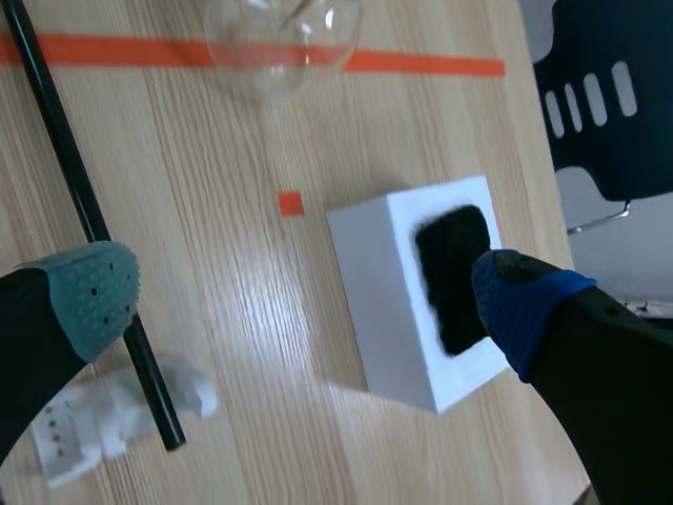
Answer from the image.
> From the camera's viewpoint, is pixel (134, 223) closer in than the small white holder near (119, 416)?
no
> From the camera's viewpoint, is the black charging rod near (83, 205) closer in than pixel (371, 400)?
yes
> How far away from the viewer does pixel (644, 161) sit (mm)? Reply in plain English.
Seen from the camera, pixel (644, 161) lies at a depth of 816 mm.
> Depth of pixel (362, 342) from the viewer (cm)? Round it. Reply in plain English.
Pixel (362, 342) sits 33 cm from the camera.
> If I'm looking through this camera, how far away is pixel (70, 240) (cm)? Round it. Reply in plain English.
The camera is separated from pixel (70, 240) by 24 cm.
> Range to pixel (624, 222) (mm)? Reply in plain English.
The estimated depth of pixel (624, 222) from the camera is 1526 mm.
